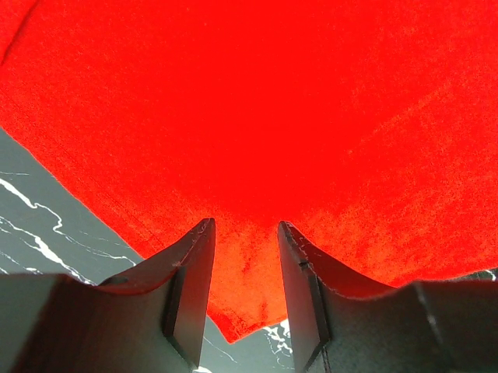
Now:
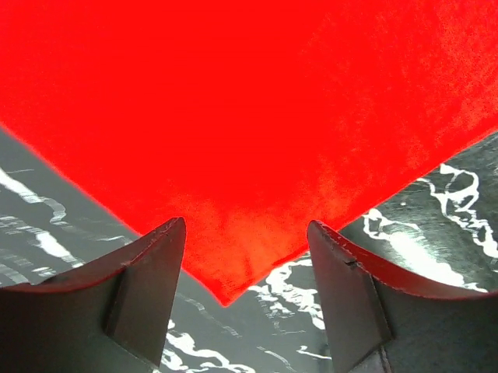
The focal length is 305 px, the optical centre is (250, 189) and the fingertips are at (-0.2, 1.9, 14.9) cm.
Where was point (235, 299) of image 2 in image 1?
[242, 338]
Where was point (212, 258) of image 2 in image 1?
[226, 296]
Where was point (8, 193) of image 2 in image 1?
[7, 193]
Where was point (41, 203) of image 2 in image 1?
[36, 210]
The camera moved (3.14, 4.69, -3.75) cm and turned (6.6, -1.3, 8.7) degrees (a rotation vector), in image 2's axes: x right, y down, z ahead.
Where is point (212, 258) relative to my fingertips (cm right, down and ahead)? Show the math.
Match in image 1: (226, 296)
Lens distortion: small
With the camera's turn undone = (226, 296) rotated by (-6.6, 1.3, -8.7) degrees = (252, 339)
Shift in y = 339 − 258 = 81 px
Pixels from centre = 339 − 189 = 150 px
Depth = (focal length × move down − pixels from centre × move ahead) ÷ shift = (305 × 4.69 − 150 × (-3.75)) ÷ 81 = (1430.45 − (-562.5)) ÷ 81 = 1992.95 ÷ 81 = 24.6 cm
Right of the camera = (x − centre x) × depth ÷ focal length = (212 − 250) × 24.6 ÷ 305 = -3.1 cm
Down from the camera = (y − centre y) × depth ÷ focal length = (258 − 189) × 24.6 ÷ 305 = 5.6 cm
Offset = (right, down, depth) − fingertips = (-3.1, 5.6, 24.6) − (-0.2, 1.9, 14.9) = (-2.9, 3.7, 9.7) cm
Would the fingertips close on that exact spot? no
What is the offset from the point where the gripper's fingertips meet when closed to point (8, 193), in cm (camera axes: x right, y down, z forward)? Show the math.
Match in image 1: (7, 193)
Lens distortion: small
With the camera's turn undone = (7, 193) rotated by (-6.6, 1.3, -8.7) degrees = (21, 264)
Shift in y = 264 − 193 = 71 px
Pixels from centre = 264 − 189 = 75 px
Depth = (focal length × move down − pixels from centre × move ahead) ÷ shift = (305 × 4.69 − 75 × (-3.75)) ÷ 71 = (1430.45 − (-281.25)) ÷ 71 = 1711.7 ÷ 71 = 24.1 cm
Right of the camera ≈ -19.5 cm
Down from the camera ≈ 0.3 cm
Offset = (right, down, depth) − fingertips = (-19.5, 0.3, 24.1) − (-0.2, 1.9, 14.9) = (-19.3, -1.6, 9.2) cm
Would the fingertips close on that exact spot? no
